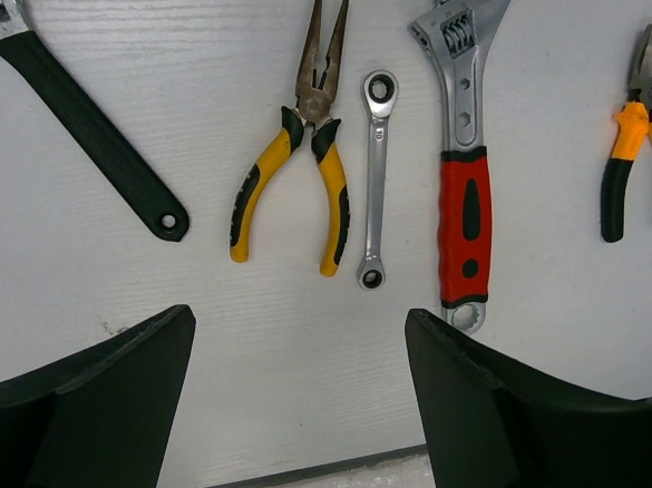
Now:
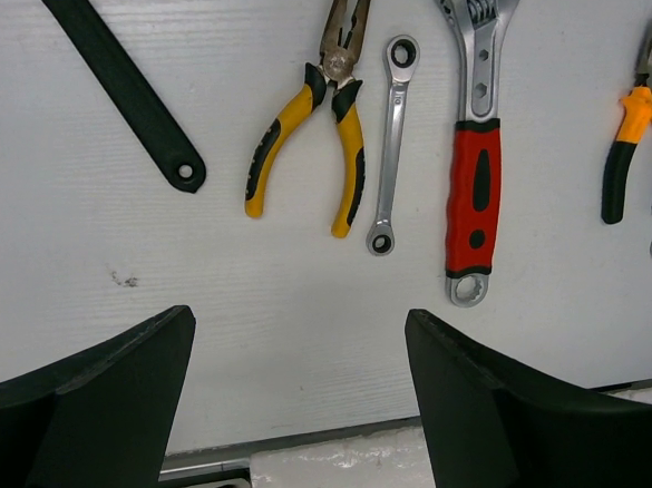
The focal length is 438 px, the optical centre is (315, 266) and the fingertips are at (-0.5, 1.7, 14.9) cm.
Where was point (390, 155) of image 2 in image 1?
[375, 191]
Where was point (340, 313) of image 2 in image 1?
[335, 349]
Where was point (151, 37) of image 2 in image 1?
[124, 93]
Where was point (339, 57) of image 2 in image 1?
[315, 98]
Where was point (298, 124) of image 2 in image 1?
[277, 167]
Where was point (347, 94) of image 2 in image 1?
[325, 133]
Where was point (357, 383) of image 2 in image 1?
[357, 416]
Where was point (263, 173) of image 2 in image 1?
[246, 218]
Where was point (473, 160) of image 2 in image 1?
[460, 190]
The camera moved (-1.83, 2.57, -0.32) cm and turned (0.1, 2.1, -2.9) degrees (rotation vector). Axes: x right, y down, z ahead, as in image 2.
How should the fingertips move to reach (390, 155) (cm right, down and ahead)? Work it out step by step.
Match in image 1: (375, 191)
Lens distortion: small
Without the rotation = (375, 191) rotated by (-0.1, -2.1, 2.9) degrees = (362, 195)
Shift in y = 195 − 155 = 40 px
Pixels from centre = 195 − 266 = -71 px
Depth = (focal length × move down − pixels from centre × move ahead) / shift = (438 × 2.57 − (-71) × (-0.32)) / 40 = (1125.66 − 22.72) / 40 = 1102.94 / 40 = 27.6 cm
Right of the camera = (x − centre x) × depth / focal length = (390 − 315) × 27.6 / 438 = 4.7 cm
Down from the camera = (y − centre y) × depth / focal length = (155 − 266) × 27.6 / 438 = -7.0 cm
Offset = (right, down, depth) − fingertips = (4.7, -7.0, 27.6) − (-0.5, 1.7, 14.9) = (5.2, -8.7, 12.7) cm
Would the fingertips close on that exact spot? no
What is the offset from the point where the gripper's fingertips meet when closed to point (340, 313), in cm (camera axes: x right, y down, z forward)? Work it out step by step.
Match in image 1: (335, 349)
Lens distortion: small
Without the rotation = (335, 349) rotated by (-0.1, -2.1, 2.9) degrees = (315, 350)
Shift in y = 350 − 313 = 37 px
Pixels from centre = 350 − 266 = 84 px
Depth = (focal length × move down − pixels from centre × move ahead) / shift = (438 × 2.57 − 84 × (-0.32)) / 37 = (1125.66 − (-26.88)) / 37 = 1152.54 / 37 = 31.1 cm
Right of the camera = (x − centre x) × depth / focal length = (340 − 315) × 31.1 / 438 = 1.8 cm
Down from the camera = (y − centre y) × depth / focal length = (313 − 266) × 31.1 / 438 = 3.3 cm
Offset = (right, down, depth) − fingertips = (1.8, 3.3, 31.1) − (-0.5, 1.7, 14.9) = (2.3, 1.6, 16.2) cm
Would the fingertips close on that exact spot? no
